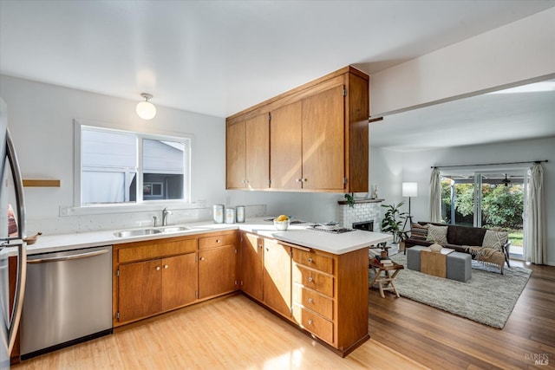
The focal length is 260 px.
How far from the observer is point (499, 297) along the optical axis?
339 cm

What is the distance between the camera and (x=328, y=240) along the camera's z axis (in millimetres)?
2377

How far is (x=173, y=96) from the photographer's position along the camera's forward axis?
2.98 metres

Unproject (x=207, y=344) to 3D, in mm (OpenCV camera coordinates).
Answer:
(-624, 1427, 2312)

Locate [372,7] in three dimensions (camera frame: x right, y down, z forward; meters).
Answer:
(0.53, -1.00, 1.46)

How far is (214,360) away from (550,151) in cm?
692

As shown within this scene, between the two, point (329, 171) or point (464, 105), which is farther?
point (464, 105)

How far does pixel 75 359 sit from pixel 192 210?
6.15ft

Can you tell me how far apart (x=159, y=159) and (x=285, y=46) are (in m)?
2.34

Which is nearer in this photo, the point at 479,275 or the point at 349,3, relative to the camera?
the point at 349,3

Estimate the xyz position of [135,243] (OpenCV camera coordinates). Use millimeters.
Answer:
(-1397, 573, 2549)

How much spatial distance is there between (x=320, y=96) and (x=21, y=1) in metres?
2.11

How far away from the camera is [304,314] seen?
2389mm

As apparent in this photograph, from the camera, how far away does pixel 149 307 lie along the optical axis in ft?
8.66

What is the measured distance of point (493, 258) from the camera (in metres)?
4.39

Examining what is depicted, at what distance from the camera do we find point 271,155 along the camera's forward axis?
3.12m

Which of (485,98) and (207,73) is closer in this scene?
(207,73)

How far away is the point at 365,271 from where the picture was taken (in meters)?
2.38

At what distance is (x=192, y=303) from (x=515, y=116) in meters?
4.95

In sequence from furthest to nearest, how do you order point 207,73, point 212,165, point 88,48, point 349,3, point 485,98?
point 212,165, point 485,98, point 207,73, point 88,48, point 349,3

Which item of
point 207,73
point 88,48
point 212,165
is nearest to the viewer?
point 88,48

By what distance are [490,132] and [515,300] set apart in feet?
9.35

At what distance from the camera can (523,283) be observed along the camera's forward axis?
156 inches
